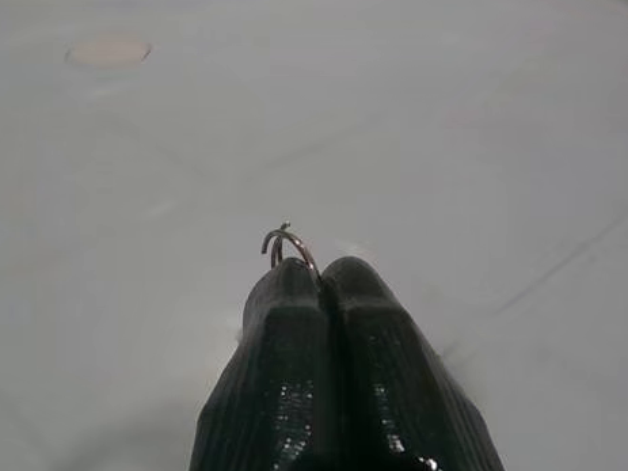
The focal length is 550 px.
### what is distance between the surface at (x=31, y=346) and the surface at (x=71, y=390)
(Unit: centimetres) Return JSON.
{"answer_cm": 2.0}

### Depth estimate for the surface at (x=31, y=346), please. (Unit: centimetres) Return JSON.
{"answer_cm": 14.1}

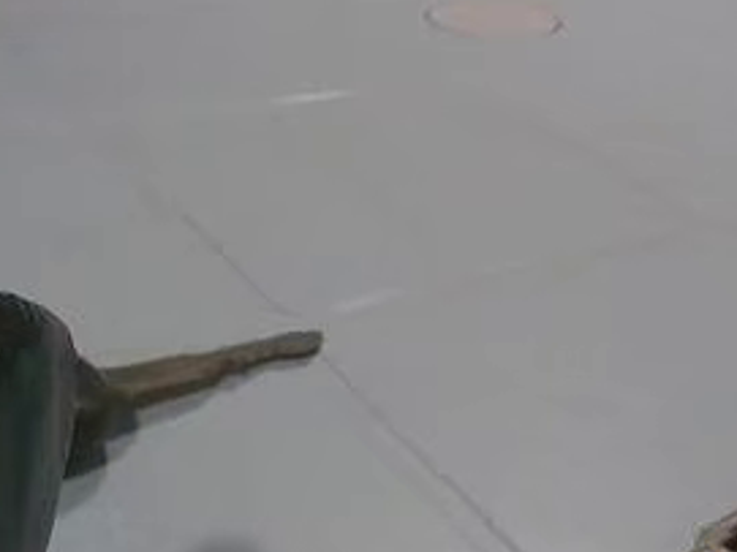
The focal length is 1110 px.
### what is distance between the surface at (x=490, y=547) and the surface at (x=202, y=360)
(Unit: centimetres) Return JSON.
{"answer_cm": 6.3}

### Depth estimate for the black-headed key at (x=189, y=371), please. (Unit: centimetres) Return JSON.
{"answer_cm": 19.5}

